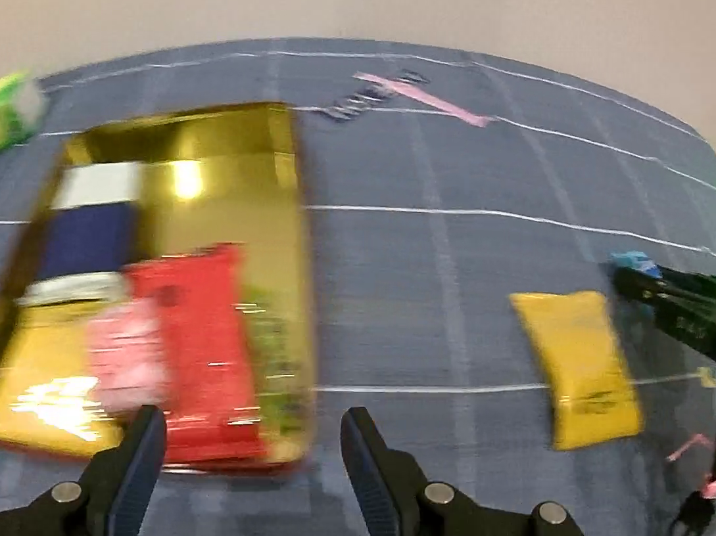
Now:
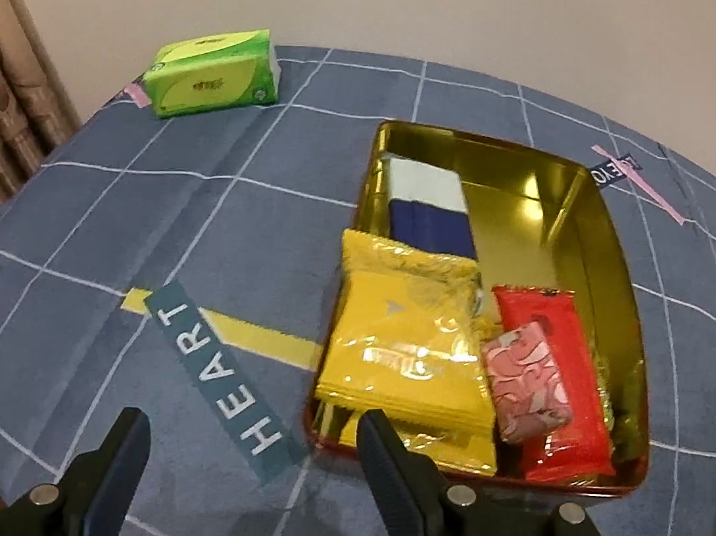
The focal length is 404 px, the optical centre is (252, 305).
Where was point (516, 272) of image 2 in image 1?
[209, 238]
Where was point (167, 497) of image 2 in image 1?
out of view
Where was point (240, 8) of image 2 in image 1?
[19, 48]
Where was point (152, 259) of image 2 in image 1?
out of view
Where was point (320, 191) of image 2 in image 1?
hidden
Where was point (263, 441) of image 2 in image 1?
out of view
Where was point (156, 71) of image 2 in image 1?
out of view
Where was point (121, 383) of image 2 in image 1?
out of view
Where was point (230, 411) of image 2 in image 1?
out of view
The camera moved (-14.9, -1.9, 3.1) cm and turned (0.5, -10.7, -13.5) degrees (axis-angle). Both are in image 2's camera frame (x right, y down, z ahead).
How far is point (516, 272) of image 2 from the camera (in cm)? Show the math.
Same point in image 1: (209, 238)
Lens distortion: too large to triangulate
Estimated depth ≈ 23.3 cm
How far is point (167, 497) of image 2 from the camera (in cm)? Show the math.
Same point in image 1: out of view, so can't triangulate
Estimated depth ≈ 19.2 cm
